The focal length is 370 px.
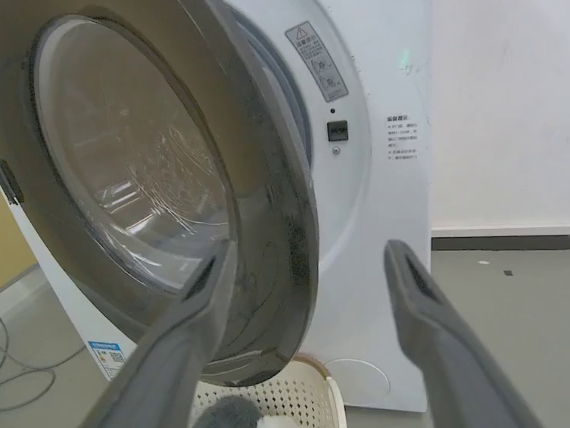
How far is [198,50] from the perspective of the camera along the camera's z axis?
0.215 m

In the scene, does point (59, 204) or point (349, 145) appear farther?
point (59, 204)

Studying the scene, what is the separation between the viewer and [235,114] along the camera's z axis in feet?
0.725

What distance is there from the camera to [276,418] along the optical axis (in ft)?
1.830

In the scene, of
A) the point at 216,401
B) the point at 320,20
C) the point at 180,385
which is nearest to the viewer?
the point at 180,385

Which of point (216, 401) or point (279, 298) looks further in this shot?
point (216, 401)

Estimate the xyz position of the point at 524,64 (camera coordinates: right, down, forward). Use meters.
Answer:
(0.495, -0.309, 0.744)

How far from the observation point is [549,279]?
0.808 metres

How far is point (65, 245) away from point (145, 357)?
1.749ft

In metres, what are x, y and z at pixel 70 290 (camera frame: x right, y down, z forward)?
(-0.360, 0.129, 0.630)

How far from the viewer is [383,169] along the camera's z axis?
15.63 inches

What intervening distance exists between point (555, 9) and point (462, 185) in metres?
0.391

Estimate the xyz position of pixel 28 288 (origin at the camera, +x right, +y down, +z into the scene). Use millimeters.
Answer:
(-800, 234, 1166)

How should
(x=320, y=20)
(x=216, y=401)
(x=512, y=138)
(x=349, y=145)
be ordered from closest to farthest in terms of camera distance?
1. (x=320, y=20)
2. (x=349, y=145)
3. (x=216, y=401)
4. (x=512, y=138)

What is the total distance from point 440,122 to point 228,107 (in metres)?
0.732

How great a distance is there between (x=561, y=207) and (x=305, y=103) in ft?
2.551

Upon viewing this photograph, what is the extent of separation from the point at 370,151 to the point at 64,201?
0.405 meters

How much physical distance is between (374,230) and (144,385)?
391mm

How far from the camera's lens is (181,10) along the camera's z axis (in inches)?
8.27

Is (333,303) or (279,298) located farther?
(333,303)

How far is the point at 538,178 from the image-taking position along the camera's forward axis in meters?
0.829

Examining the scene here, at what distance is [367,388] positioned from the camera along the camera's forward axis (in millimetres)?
561

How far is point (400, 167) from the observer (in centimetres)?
39.2
